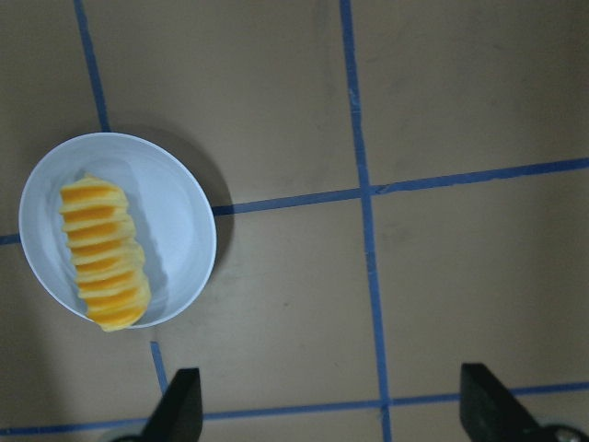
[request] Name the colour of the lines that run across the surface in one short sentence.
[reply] The lines are blue.
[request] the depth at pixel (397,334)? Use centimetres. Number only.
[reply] 45.4
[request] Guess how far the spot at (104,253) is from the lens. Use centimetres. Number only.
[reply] 40.5
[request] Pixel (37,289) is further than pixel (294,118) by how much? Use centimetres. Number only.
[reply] 6.4
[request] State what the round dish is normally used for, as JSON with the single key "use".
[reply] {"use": "holding or serving food"}
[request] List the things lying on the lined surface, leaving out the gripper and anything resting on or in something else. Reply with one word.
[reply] Plate
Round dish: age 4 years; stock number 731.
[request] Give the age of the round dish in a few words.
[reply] 4 years
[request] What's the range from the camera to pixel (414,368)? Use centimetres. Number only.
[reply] 46.3
